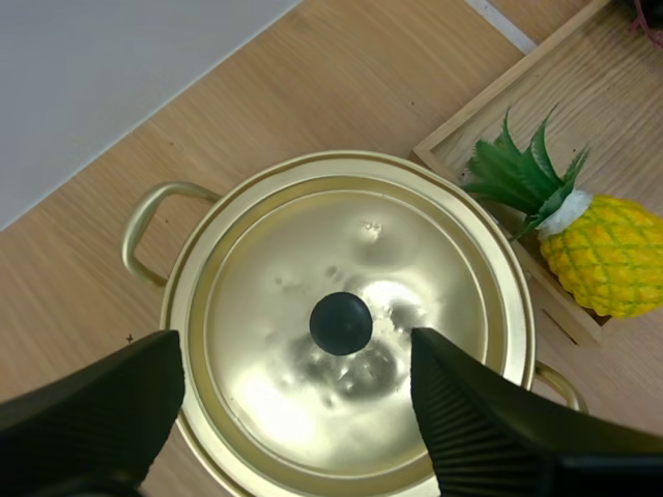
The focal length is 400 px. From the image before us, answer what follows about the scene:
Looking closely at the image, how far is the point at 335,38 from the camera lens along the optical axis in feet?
0.975

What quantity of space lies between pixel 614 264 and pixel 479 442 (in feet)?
0.570

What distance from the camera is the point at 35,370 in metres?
0.255

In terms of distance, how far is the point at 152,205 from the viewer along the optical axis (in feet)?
0.596

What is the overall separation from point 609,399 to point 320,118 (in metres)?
0.262

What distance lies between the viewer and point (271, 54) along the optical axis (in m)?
0.296

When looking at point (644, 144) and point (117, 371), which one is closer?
point (117, 371)

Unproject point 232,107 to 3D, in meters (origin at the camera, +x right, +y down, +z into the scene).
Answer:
(-0.076, -0.101, 0.288)

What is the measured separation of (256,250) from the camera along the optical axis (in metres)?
0.198

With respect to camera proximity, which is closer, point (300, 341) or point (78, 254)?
point (300, 341)

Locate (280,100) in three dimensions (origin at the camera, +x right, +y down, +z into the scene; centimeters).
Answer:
(-4.2, -10.5, 28.9)

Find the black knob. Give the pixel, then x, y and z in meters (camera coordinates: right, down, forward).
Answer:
(340, 324), at (0.001, 0.030, 0.159)

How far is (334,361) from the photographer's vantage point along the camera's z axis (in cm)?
18.1

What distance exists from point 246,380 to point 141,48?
261mm

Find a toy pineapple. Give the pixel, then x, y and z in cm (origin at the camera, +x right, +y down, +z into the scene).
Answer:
(612, 253), at (13.7, 0.3, 20.0)

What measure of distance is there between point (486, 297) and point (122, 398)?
0.156 m

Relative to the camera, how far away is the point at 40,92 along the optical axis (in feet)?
0.961

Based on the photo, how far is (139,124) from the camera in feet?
0.936

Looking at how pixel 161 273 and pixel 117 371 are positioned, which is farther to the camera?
pixel 161 273
